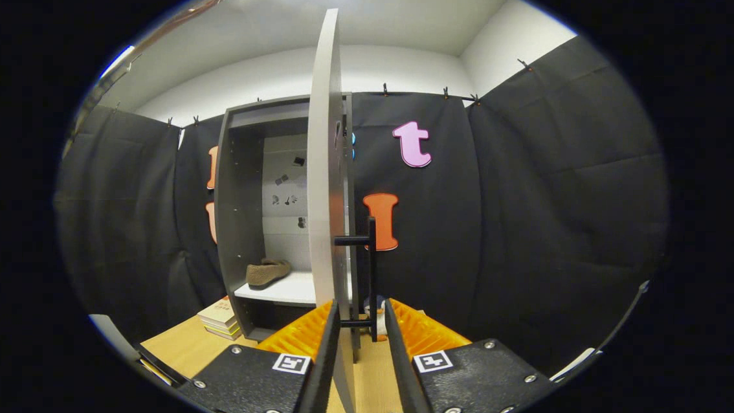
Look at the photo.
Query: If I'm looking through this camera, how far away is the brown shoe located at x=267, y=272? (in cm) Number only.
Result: 54.0
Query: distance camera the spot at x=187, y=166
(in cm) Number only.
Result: 91.2
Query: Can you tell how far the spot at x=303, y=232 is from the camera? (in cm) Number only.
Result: 74.5
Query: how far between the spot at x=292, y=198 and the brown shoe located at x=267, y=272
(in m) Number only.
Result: 0.331
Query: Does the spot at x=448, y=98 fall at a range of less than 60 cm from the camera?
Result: no
